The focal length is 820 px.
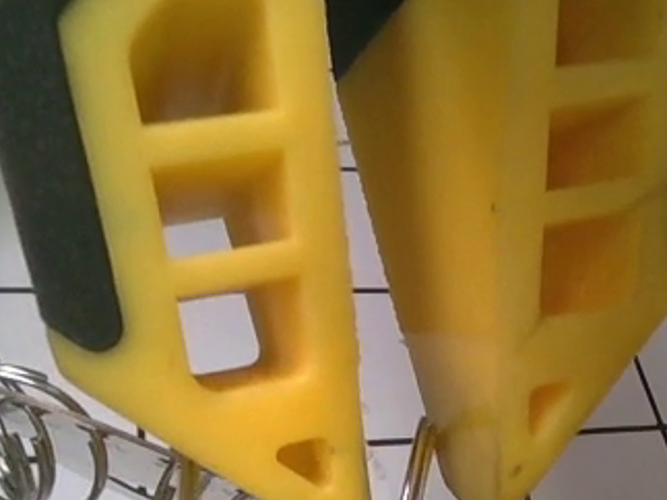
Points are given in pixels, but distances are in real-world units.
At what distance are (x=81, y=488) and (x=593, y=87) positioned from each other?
0.364 m

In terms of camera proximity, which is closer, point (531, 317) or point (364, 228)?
point (531, 317)

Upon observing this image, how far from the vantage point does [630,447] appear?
0.461 metres

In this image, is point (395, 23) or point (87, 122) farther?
point (395, 23)

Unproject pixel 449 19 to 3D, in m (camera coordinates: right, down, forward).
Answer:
(0.011, -0.022, 0.080)

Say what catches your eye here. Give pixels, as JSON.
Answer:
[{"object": "thin brassy-silver wire keyring", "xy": [411, 494]}]

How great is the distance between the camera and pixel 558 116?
0.252 ft

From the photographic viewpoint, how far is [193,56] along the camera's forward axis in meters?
0.070

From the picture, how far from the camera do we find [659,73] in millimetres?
76

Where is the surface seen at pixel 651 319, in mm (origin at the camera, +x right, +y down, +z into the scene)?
(33, 7, 84)

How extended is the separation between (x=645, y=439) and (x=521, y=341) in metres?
0.432

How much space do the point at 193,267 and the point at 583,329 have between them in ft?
0.131

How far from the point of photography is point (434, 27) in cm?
8.4

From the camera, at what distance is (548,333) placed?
8.1 centimetres

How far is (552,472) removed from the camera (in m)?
0.440

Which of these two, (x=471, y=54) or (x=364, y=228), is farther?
(x=364, y=228)

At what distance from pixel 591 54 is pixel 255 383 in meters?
0.045

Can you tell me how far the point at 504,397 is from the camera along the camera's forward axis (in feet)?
0.265
